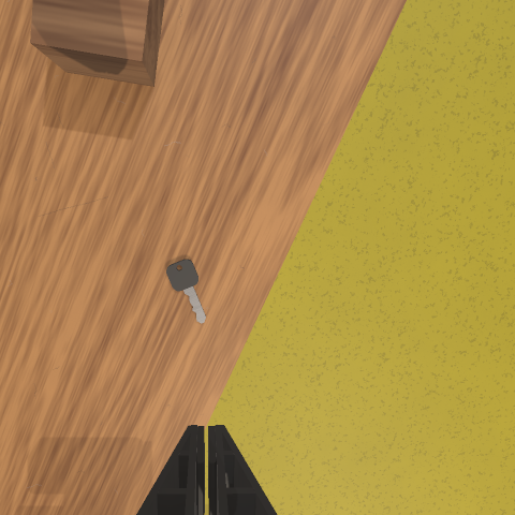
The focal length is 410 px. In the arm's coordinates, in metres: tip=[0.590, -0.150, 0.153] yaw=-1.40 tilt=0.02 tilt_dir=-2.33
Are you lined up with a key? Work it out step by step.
Key: at (187, 284)
Spot straight below the gripper: (203, 300)
Offset right in the picture ≈ -0.011 m
Offset up in the picture ≈ 0.012 m
Picture right, in the arm's axes = (cos(yaw), sin(yaw)) = (cos(-1.40), sin(-1.40)) = (0.170, -0.985)
Picture up, in the arm's axes = (-sin(yaw), cos(yaw)) = (0.985, 0.170)
Move = offset right * picture right + offset up * picture up = -0.011 * (0.170, -0.985) + 0.012 * (0.985, 0.170) = (0.010, 0.013) m
Target = tip + move = (0.590, -0.150) + (0.010, 0.013) = (0.600, -0.137) m
Length of the move = sqrt(0.010^2 + 0.013^2) = 0.016 m
Lined up (within 0.02 m)? 0.016 < 0.02, so yes
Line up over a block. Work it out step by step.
Block: at (100, 37)
Spot straight below the gripper: (203, 300)
Offset right in the picture ≈ -0.051 m
Offset up in the picture ≈ 0.150 m
Picture right, in the arm's axes = (cos(yaw), sin(yaw)) = (cos(-1.40), sin(-1.40)) = (0.170, -0.985)
Picture up, in the arm's axes = (-sin(yaw), cos(yaw)) = (0.985, 0.170)
Move = offset right * picture right + offset up * picture up = -0.051 * (0.170, -0.985) + 0.150 * (0.985, 0.170) = (0.139, 0.076) m
Target = tip + move = (0.590, -0.150) + (0.139, 0.076) = (0.729, -0.074) m
Length of the move = sqrt(0.139^2 + 0.076^2) = 0.158 m
Lined up before the move (within 0.02 m)? 0.158 >= 0.02, so no
